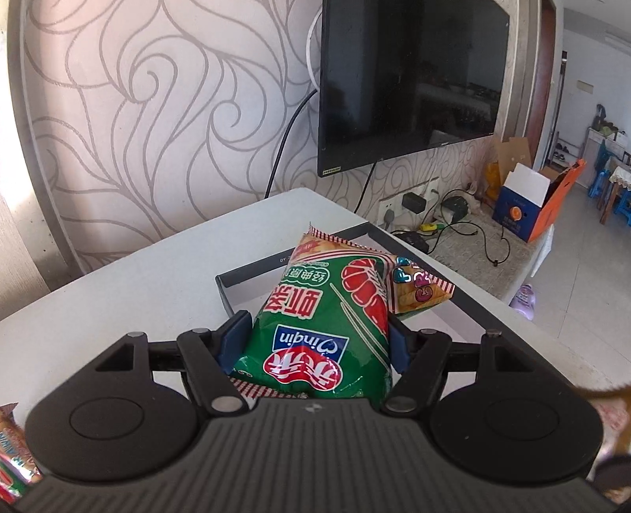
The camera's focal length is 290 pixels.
- Is the spot at (292, 86) more than 80 centimeters from where the picture was taken? Return a boolean.
= false
- Please tell me the depth of the puffy green snack bag at (323, 324) as seen from the camera. Report lengths in centimeters. Leave out the unit.
= 12.0
- distance camera the spot at (264, 263)
Report lengths in centimeters. Leave out the unit.
= 26.3
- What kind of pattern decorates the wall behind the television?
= Swirling, curved lines
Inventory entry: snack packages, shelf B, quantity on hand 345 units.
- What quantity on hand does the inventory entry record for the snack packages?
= The inventory entry records a quantity on hand of 345 units.
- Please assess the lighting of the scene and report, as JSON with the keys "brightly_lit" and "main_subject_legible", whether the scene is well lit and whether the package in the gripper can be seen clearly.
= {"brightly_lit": true, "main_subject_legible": true}
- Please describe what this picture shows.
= A black gripper holds a green snack package over a shallow tray on a white surface, with a wall-mounted television and a room with a tiled floor in the background.
